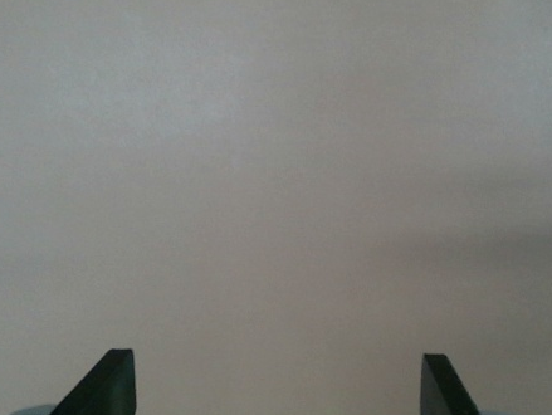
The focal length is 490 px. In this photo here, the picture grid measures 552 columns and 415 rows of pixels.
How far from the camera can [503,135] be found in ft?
1.963

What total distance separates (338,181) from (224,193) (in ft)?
0.493

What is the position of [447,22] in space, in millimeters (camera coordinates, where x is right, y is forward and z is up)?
(212, 583, 230)

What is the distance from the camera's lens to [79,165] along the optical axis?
2.162 feet

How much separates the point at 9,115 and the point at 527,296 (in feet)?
2.380

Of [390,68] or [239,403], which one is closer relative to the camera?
[390,68]

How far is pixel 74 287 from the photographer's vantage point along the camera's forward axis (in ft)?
2.256

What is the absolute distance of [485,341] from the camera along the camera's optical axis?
0.644 m

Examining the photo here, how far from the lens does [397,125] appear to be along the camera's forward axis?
1.998ft

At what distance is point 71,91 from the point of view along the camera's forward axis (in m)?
0.643

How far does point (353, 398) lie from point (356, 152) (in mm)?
339

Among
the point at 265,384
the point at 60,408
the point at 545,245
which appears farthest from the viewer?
the point at 265,384

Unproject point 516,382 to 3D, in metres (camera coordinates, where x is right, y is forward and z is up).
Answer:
(0.329, 0.649, -0.241)

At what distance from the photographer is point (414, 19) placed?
0.586 meters

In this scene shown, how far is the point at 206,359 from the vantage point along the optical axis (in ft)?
2.251

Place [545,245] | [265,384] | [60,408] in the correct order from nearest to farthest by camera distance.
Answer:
[60,408] → [545,245] → [265,384]

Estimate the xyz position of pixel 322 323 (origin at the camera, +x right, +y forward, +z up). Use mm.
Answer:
(64, 662, -157)

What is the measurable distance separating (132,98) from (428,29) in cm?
38.5

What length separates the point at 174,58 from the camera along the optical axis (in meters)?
0.623

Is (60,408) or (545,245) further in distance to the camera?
(545,245)

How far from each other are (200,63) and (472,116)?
35.1 cm

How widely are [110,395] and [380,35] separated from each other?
1.823 feet
